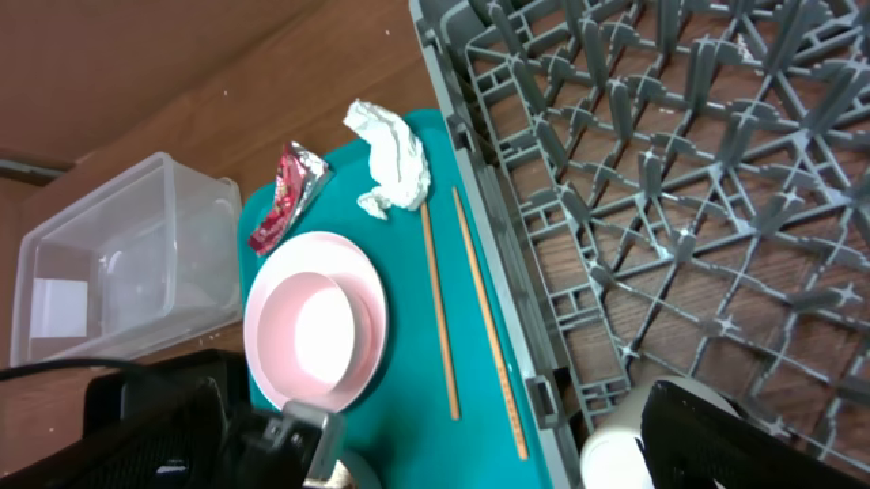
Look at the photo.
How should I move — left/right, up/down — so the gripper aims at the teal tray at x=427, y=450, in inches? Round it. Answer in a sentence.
The in-plane displacement between the gripper axis and the teal tray at x=427, y=450 amounts to 0 inches to the left and 10 inches down.
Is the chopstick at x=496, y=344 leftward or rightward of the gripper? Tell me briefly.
Measured against the claw, the chopstick at x=496, y=344 lies right.
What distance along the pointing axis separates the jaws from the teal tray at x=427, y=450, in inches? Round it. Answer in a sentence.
To be level with the teal tray at x=427, y=450, the gripper must still advance 8 inches.
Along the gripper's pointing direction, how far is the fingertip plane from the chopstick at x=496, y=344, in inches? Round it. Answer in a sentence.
Measured along the approach axis, the fingertips are short of the chopstick at x=496, y=344 by 9 inches.
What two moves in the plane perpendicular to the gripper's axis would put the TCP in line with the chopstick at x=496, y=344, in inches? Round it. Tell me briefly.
You'd move 2 inches to the right and 6 inches down.
